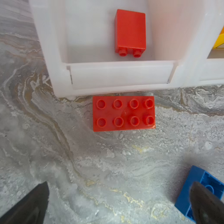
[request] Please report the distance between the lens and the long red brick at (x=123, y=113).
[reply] The depth is 14.5 centimeters.
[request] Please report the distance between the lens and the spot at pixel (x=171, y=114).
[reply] The depth is 17.4 centimeters.
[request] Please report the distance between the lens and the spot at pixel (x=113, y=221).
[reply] The depth is 15.7 centimeters.
